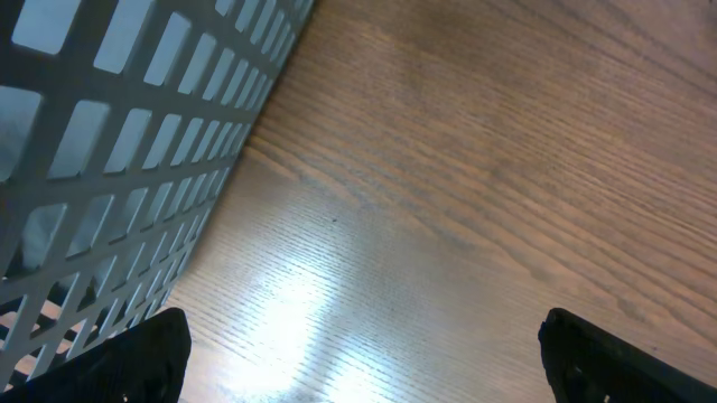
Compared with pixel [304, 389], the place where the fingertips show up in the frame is higher.
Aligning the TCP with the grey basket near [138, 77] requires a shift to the left.
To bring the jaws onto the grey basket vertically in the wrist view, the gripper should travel 5.6cm up.
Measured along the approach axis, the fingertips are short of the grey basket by 6.0cm.
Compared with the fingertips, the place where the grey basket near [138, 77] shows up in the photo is higher.
